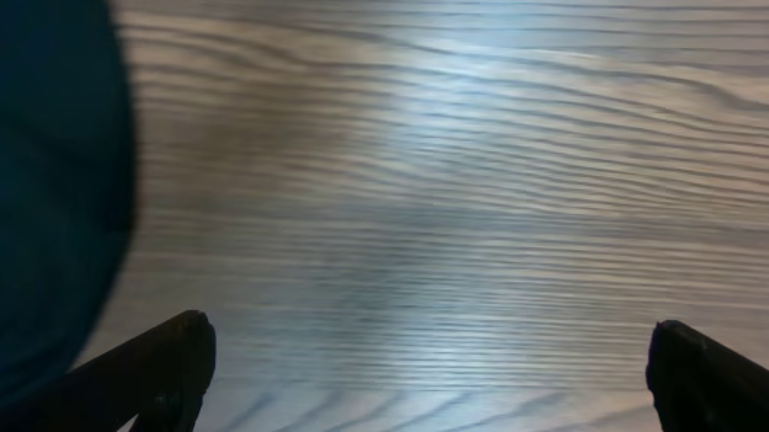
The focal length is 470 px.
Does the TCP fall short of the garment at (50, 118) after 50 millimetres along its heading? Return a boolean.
True

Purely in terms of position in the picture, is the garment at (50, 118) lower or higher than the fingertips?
Higher

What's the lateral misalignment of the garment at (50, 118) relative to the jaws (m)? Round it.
Left: 0.15 metres

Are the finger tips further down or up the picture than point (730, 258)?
Down

